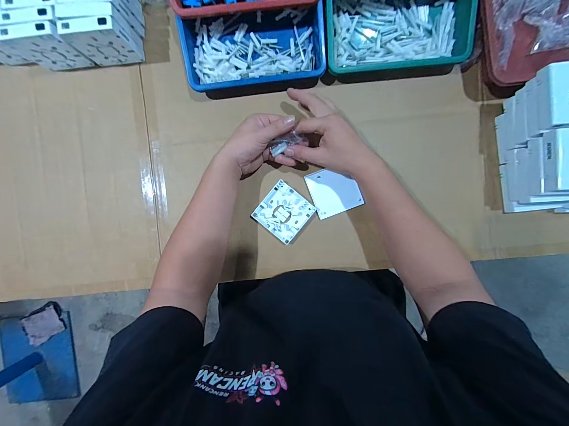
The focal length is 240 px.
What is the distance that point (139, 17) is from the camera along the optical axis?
44.0 centimetres

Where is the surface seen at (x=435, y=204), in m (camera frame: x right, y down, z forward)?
(0.281, -0.015, 0.445)

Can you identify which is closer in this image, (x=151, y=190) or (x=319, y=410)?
(x=319, y=410)

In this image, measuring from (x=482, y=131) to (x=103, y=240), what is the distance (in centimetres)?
73.7

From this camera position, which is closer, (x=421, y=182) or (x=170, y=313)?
(x=170, y=313)

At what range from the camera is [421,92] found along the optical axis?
44.2 centimetres

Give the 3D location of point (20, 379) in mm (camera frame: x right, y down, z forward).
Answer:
(-1299, 823, 1178)

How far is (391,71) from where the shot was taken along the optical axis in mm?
429

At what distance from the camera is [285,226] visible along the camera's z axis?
1.460 feet

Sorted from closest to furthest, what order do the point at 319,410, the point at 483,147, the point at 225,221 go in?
the point at 319,410, the point at 225,221, the point at 483,147

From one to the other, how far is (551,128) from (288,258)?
436 mm

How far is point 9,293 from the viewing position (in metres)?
0.468

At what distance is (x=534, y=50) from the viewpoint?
413 millimetres

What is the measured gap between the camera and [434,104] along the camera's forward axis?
441mm

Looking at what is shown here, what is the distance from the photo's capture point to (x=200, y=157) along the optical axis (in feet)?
1.481

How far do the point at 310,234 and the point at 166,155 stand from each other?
0.313 meters

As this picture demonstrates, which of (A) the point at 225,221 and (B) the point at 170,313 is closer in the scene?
(B) the point at 170,313

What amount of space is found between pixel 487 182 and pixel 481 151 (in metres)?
0.057

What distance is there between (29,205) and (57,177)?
0.257ft

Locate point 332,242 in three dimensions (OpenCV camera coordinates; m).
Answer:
(0.089, 0.055, 0.447)

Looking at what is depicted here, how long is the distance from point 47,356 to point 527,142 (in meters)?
1.977

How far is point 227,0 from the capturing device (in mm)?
388

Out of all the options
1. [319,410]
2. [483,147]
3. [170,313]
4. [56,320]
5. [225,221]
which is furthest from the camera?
[56,320]
